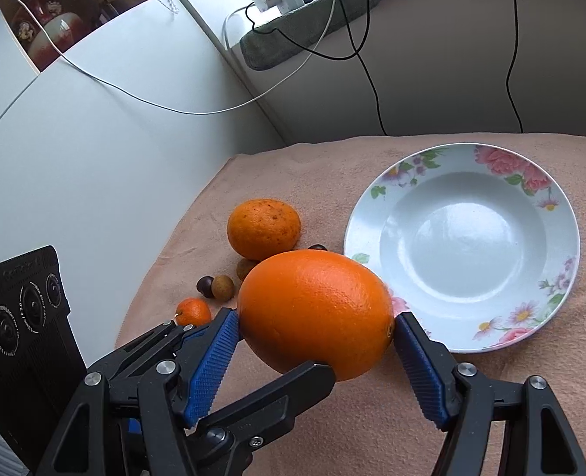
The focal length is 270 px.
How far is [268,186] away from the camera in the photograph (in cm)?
37.3

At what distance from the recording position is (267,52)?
0.413 m

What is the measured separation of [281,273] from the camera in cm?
11.1

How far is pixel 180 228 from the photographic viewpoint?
17.24 inches

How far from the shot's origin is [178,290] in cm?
34.0

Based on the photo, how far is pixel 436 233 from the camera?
0.632 ft

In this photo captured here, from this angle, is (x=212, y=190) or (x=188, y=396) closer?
(x=188, y=396)

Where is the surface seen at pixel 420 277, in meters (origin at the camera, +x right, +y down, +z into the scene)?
(0.092, 0.028, 0.179)

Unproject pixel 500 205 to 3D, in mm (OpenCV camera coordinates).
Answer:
(164, -28, 167)

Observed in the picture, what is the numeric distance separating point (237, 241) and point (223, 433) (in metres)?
0.199

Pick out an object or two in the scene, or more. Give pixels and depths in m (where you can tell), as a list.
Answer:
- white wall (92,152): 0.310 m
- white floral plate (548,213)

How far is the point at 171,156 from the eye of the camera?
0.420 meters

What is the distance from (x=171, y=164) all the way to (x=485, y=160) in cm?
44.9

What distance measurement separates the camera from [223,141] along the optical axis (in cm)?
49.8

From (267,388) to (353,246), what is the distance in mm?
138

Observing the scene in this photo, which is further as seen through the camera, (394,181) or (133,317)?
(133,317)

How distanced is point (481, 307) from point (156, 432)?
17.8 cm

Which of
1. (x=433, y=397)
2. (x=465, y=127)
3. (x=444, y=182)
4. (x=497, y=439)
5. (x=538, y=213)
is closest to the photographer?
(x=433, y=397)
